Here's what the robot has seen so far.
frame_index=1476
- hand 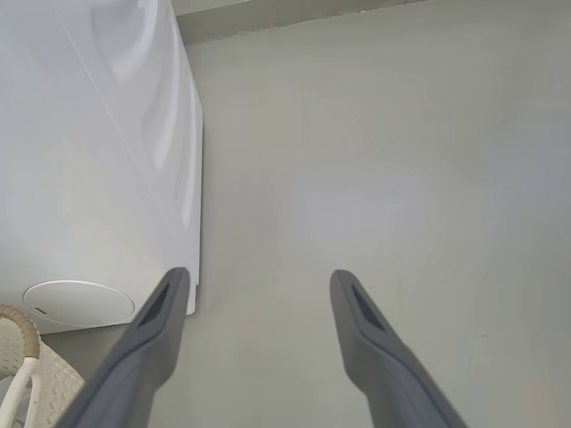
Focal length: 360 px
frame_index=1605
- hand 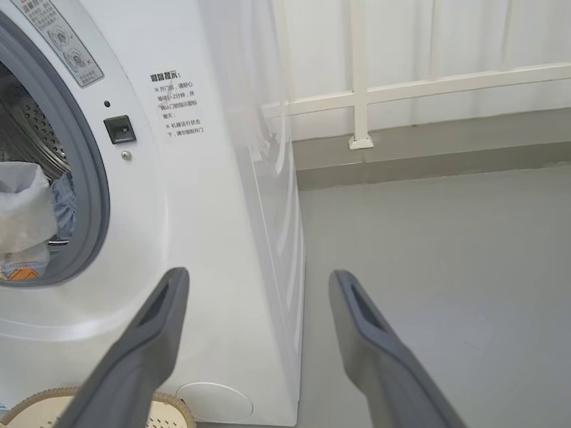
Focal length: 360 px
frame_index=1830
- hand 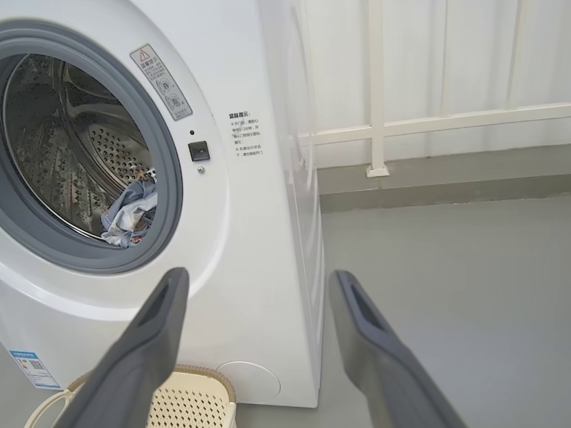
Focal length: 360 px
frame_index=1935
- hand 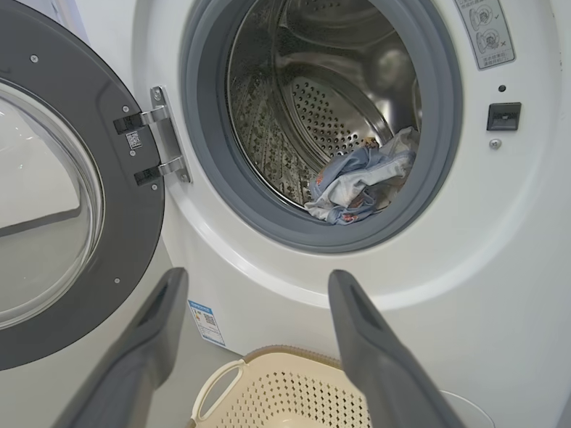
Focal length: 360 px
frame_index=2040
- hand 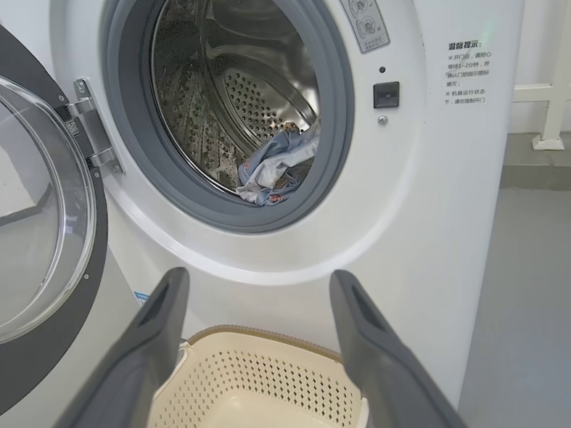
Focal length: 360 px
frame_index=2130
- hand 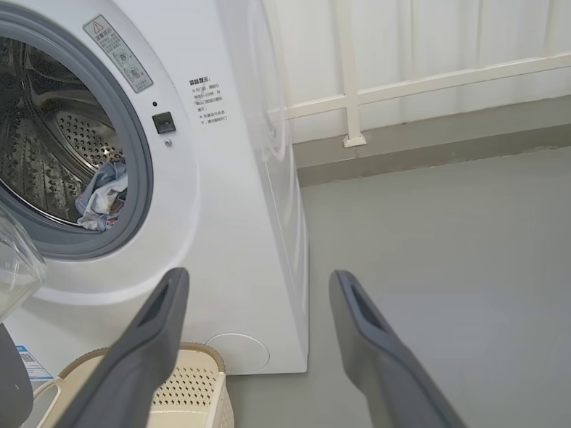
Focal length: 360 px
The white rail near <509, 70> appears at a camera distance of 1.055 metres.
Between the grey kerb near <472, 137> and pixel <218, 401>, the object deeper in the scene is the grey kerb near <472, 137>.
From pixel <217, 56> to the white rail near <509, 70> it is 1.035 metres.
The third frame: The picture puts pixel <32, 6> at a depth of 0.332 metres.
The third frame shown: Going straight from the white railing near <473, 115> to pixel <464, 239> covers 0.381 metres.
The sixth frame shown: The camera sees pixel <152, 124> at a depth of 0.387 metres.
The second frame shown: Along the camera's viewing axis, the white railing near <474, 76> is 0.967 metres out.
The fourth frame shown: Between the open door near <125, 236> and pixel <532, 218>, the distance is 0.451 metres.
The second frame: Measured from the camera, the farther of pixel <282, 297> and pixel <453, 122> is pixel <453, 122>.
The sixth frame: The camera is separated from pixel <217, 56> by 0.332 metres.
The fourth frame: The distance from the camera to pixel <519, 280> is 0.332 metres.
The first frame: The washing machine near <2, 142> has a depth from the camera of 0.187 metres.
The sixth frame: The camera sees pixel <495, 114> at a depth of 1.169 metres.
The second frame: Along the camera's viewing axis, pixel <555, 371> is 0.517 metres out.
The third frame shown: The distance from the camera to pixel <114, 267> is 0.490 metres.
